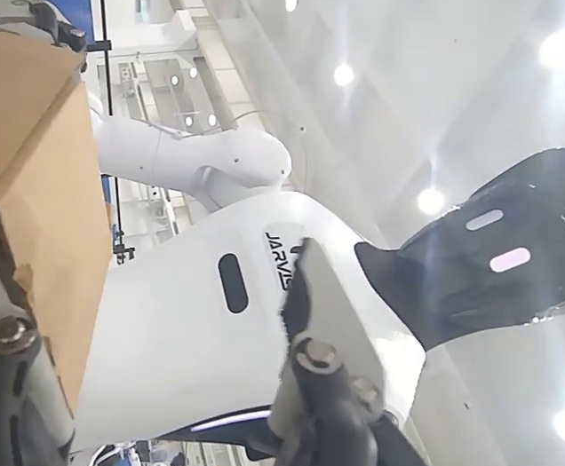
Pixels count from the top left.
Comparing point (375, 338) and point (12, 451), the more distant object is point (375, 338).
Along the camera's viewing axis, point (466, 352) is 455.4 cm out.
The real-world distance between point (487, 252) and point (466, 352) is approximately 446.0 cm.
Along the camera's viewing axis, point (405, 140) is 518.7 cm out.
